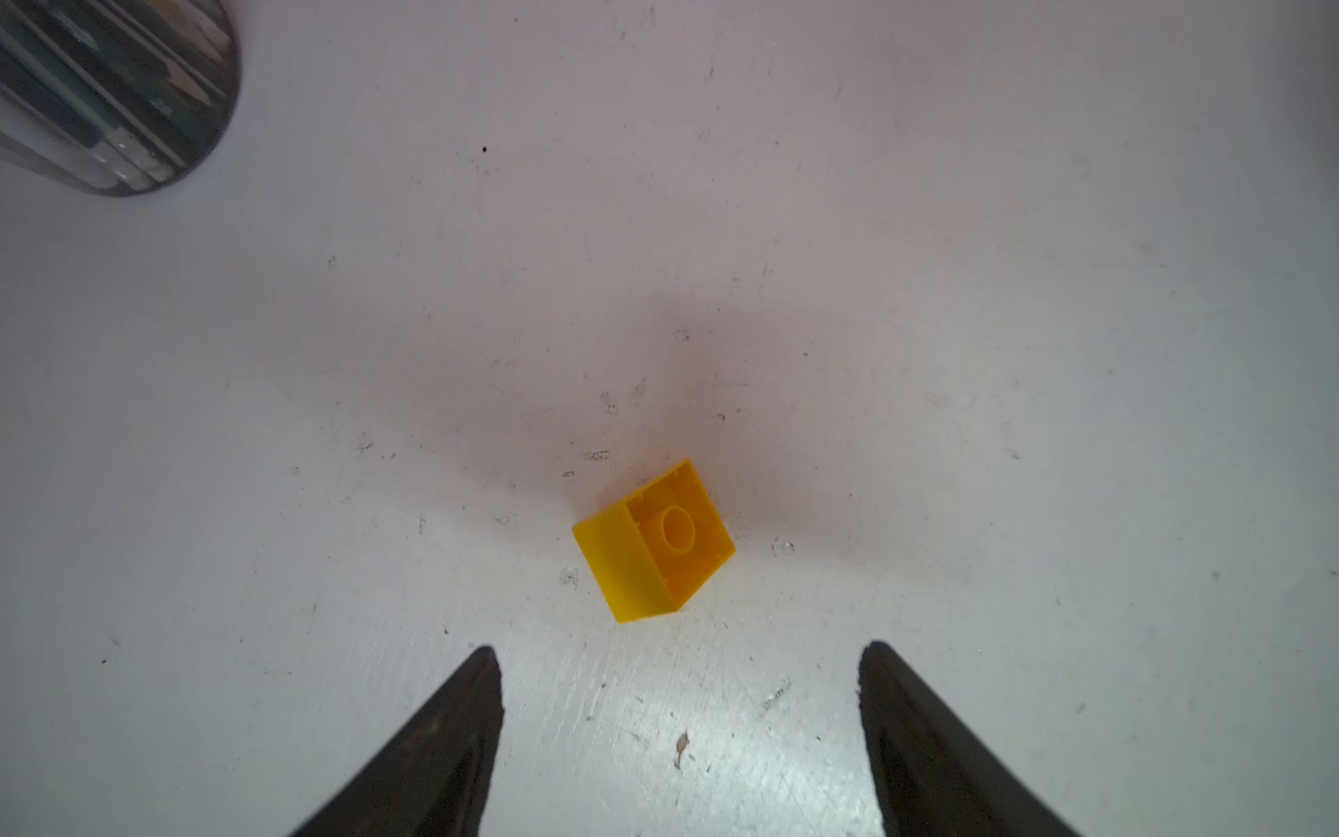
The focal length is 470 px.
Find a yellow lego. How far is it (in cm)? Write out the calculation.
Position in the image: (657, 542)
Opposite edges: (596, 579), (718, 515)
Size in pixels = sqrt((718 - 596)^2 + (579 - 515)^2) = 138 px
True size: about 4.1 cm
Distance = focal length * true size / size in pixels = 470 * 4.1 / 138 = 14.0 cm
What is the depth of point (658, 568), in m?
0.129
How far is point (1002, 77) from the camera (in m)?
0.159
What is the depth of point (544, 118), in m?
0.164
